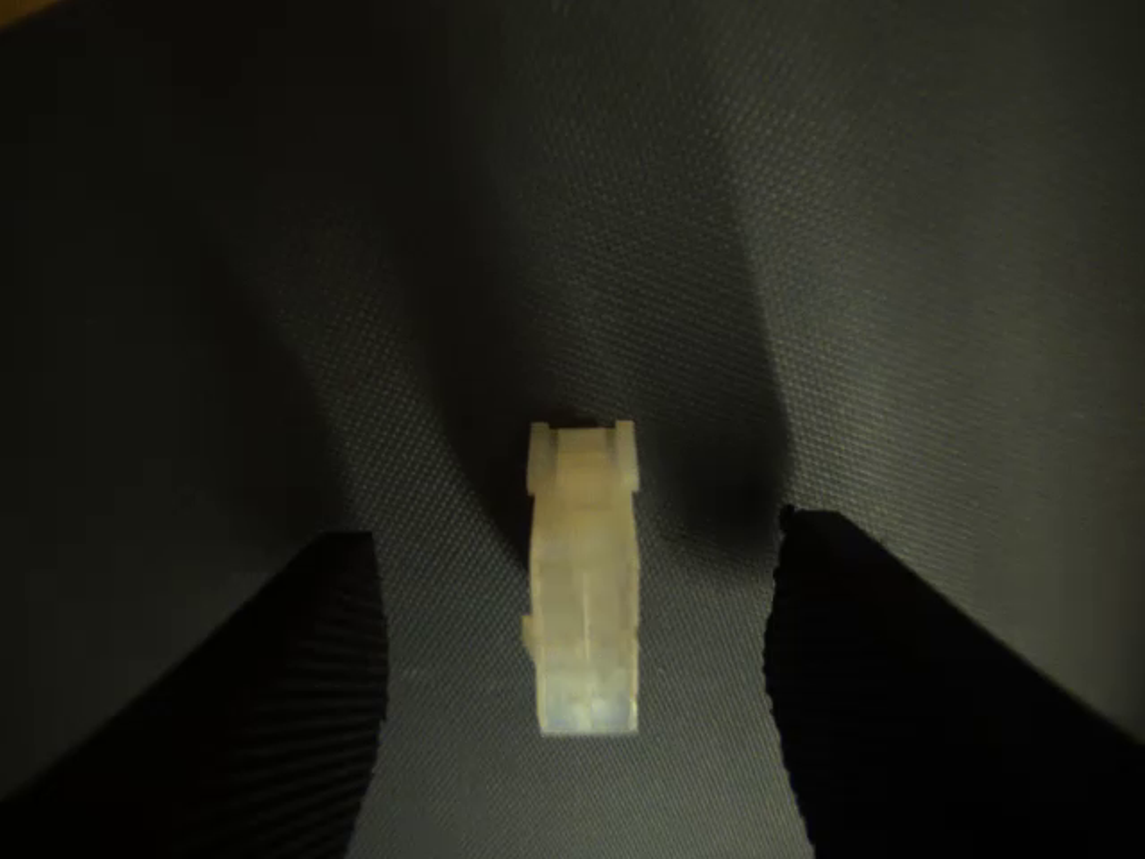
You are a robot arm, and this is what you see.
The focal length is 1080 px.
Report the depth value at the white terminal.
11.6 centimetres

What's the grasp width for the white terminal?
1.2 centimetres

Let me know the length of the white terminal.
3.5 centimetres

